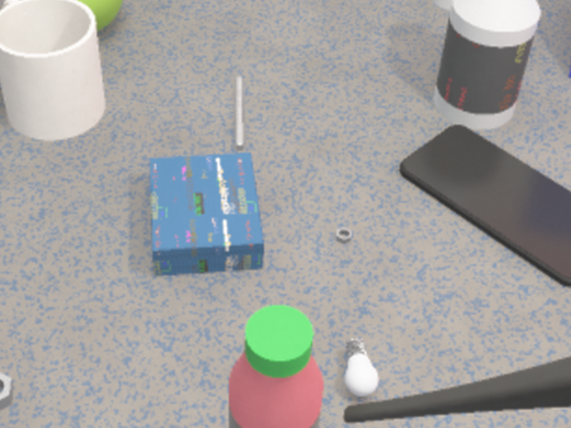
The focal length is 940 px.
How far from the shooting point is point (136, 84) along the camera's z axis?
2.417 feet

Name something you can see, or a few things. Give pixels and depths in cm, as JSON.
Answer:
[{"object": "bulb", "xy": [359, 369], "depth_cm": 54.3}, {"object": "mug", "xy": [54, 79], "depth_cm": 65.0}]

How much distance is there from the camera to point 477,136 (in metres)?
0.698

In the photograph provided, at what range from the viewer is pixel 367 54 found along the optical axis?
0.774m

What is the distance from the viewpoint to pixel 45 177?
26.11 inches

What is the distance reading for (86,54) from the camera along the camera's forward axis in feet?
2.152

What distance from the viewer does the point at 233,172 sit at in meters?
0.637

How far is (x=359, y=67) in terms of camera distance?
2.501ft
